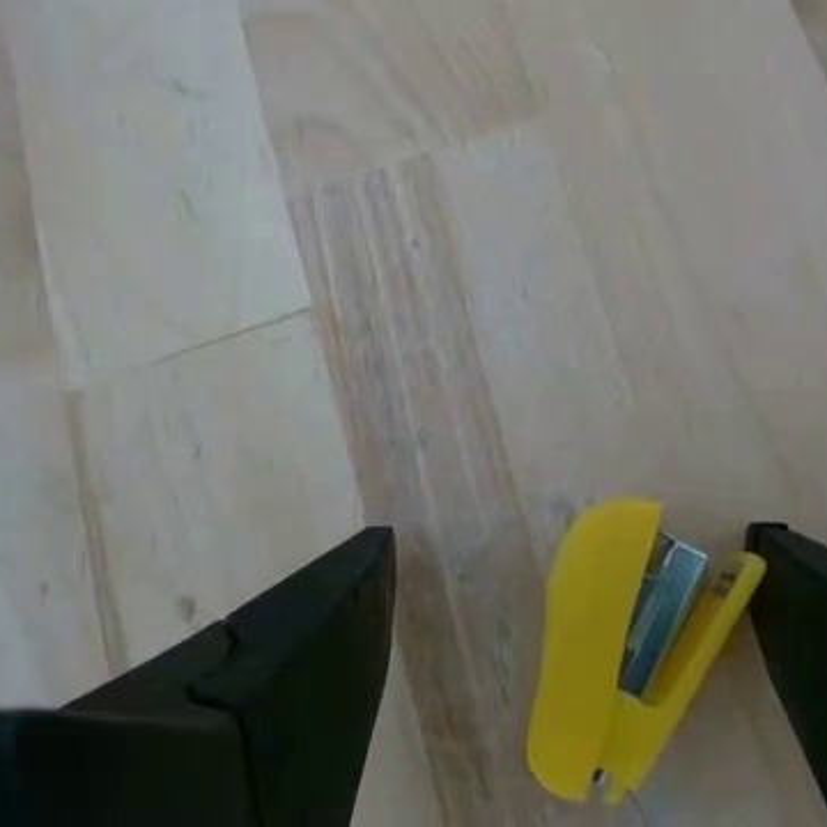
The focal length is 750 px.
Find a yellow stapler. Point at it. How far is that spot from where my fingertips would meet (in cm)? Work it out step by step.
Where the fingertips would meet: pixel (569, 551), depth ≈ 11.0 cm
Yellow stapler: pixel (644, 598), depth ≈ 8.8 cm
Ahead = object depth − fingertip depth = 8.8 − 11.0 = -2.2 cm
Right of the fingertips ≈ 0.7 cm
Down from the fingertips ≈ 0.2 cm
Straight-line distance = √(ahead² + right² + down²) = √((-2.2)² + 0.7² + 0.2²) = 2.3 cm
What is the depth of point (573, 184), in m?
0.11
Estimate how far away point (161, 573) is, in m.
0.11
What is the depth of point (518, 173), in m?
0.12
